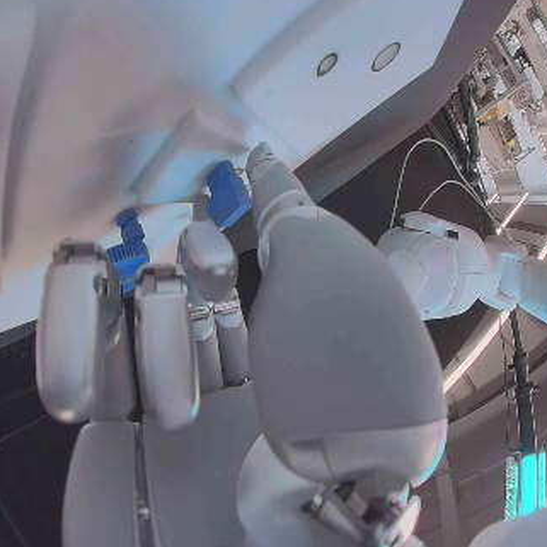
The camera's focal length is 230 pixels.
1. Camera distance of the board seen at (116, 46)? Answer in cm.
4.1
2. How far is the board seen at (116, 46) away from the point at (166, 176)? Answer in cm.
6.5
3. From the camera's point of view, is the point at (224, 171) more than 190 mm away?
no
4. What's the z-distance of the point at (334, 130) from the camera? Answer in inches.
7.3
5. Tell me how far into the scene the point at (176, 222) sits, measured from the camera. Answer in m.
0.180
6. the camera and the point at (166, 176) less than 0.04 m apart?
no
